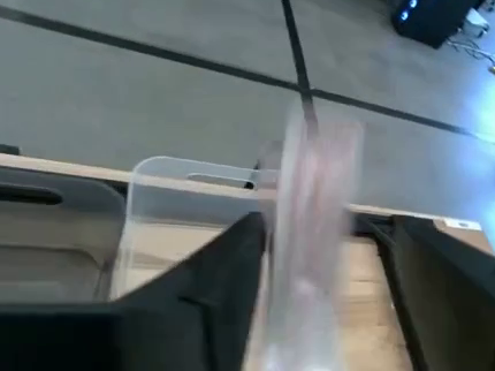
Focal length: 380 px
lateral gap from the gripper to the grey bin seen at [24, 226] = 8.3 inches to the left
the grey bin seen at [24, 226] ahead of fingertips along the tool axis = 5.8 inches
